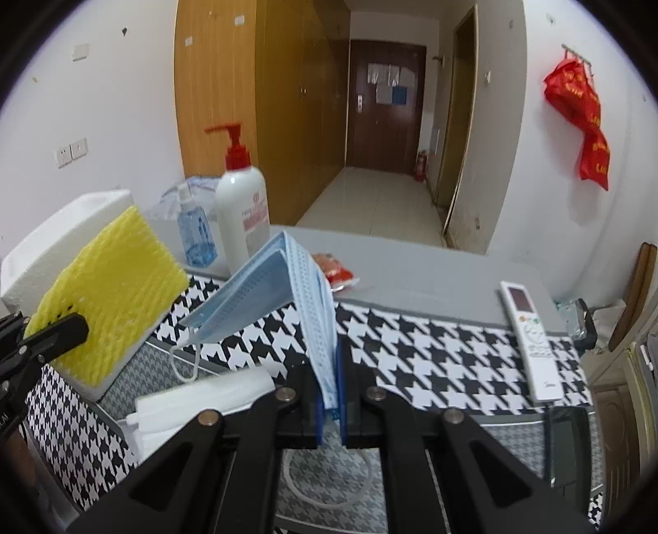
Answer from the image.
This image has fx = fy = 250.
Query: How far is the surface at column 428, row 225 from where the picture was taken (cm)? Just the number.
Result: 211.6
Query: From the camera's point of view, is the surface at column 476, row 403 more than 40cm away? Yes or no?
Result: No
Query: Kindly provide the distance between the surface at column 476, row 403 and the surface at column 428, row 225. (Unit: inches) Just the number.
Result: 84.9
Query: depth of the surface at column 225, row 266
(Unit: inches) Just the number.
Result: 13.8
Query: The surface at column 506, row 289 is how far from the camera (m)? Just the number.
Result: 0.290
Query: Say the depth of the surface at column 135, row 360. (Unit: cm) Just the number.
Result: 21.2
